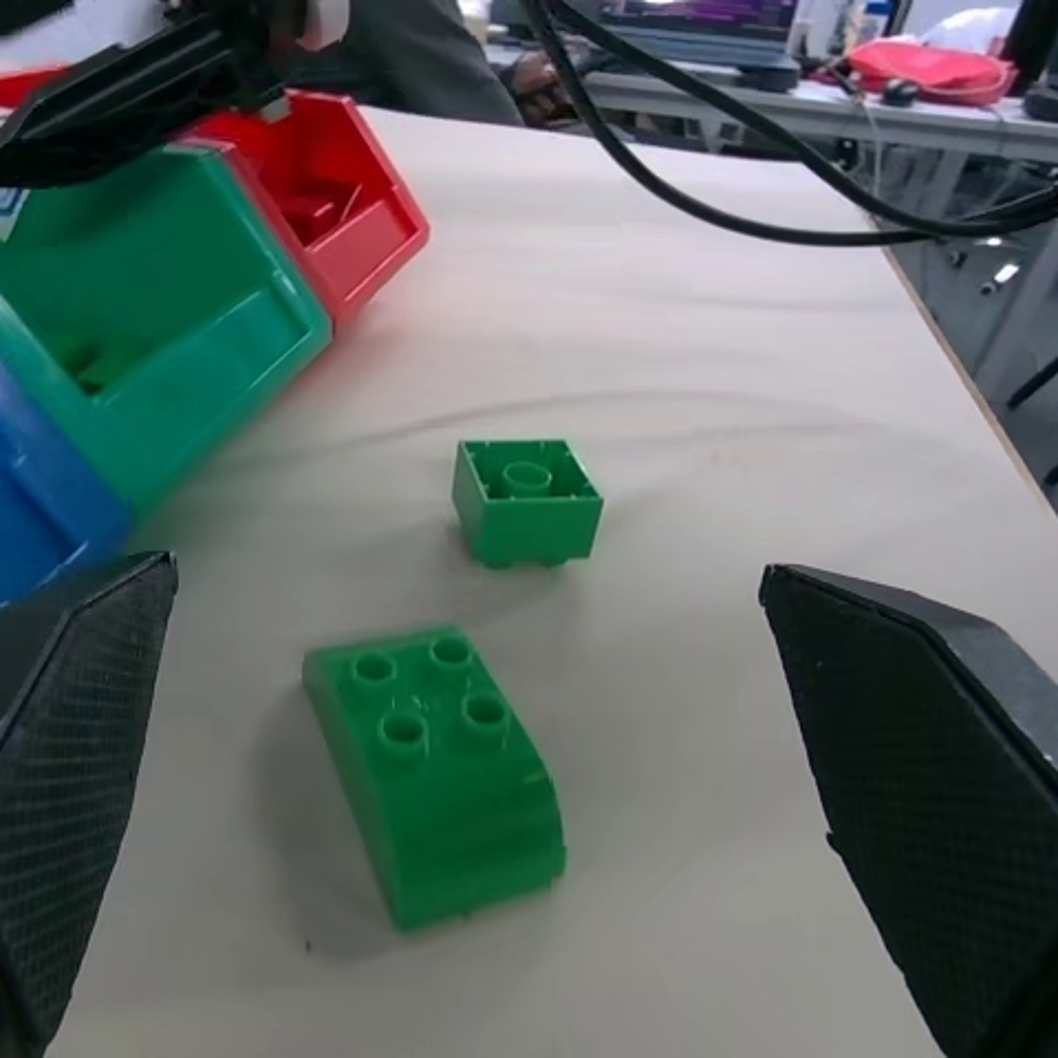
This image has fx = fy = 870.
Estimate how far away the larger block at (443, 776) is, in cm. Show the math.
True span ≈ 4.9 cm
Opposite edges: (391, 637), (491, 901)
Apparent span = √((491 − 391)² + (901 − 637)²) = 282 px
Depth = focal length × true span / apparent span = 870 × 4.9 / 282 = 15.1 cm
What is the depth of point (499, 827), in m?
0.135
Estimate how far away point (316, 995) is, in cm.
12.6
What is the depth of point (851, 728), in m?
0.083
